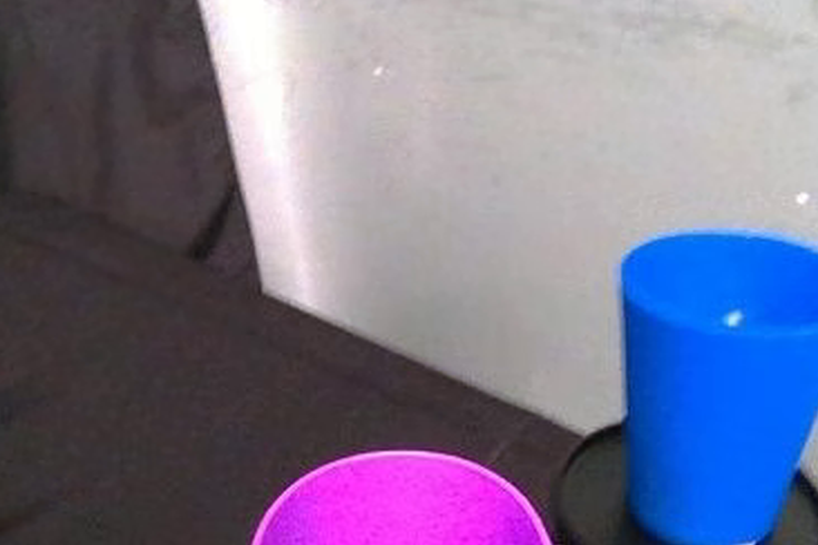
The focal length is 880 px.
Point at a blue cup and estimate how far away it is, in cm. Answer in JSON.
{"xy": [734, 376], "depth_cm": 22.3}
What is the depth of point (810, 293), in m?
0.252
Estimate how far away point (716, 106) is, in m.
0.616
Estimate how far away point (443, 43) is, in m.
0.776
